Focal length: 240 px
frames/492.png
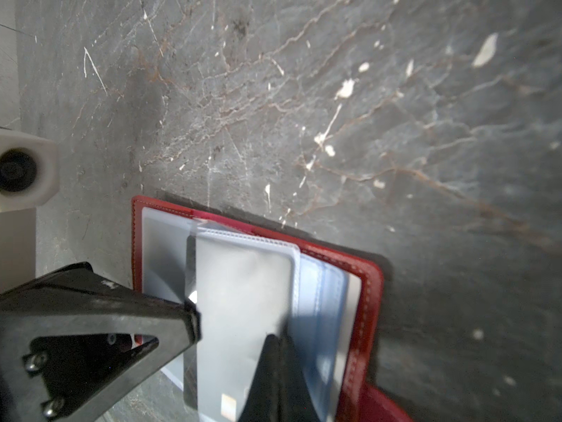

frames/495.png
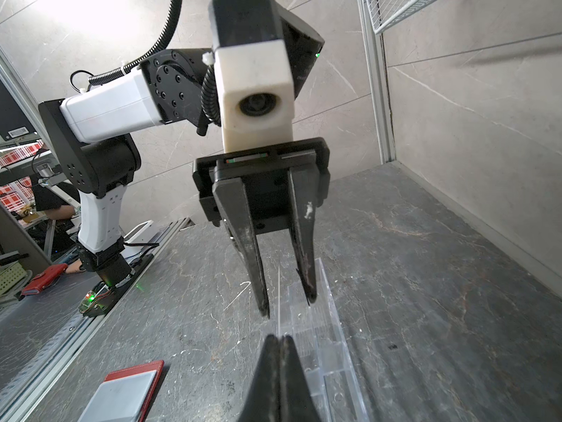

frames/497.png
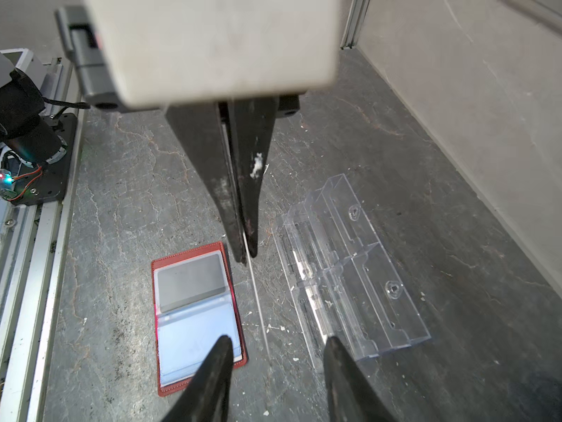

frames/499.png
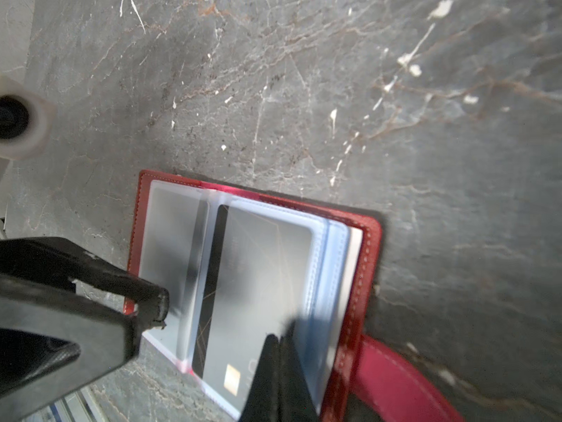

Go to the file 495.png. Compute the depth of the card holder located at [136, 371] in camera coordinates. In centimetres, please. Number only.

34.3

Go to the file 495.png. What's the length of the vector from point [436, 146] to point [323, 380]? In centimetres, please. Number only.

46.2

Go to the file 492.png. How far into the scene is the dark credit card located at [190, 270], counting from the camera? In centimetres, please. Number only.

12.3

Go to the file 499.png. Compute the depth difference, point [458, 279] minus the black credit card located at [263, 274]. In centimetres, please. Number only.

-2.8

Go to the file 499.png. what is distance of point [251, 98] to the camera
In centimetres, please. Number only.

12.8

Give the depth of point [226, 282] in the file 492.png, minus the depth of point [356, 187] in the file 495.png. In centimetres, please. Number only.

-50.7

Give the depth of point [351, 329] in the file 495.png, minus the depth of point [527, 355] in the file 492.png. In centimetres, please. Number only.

23.1

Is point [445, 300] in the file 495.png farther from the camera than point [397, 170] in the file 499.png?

Yes.

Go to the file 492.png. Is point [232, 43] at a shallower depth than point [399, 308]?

No.

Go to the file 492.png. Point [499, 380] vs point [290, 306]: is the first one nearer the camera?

Yes.

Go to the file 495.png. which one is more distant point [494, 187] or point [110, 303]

point [110, 303]

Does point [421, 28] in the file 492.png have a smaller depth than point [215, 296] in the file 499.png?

Yes.

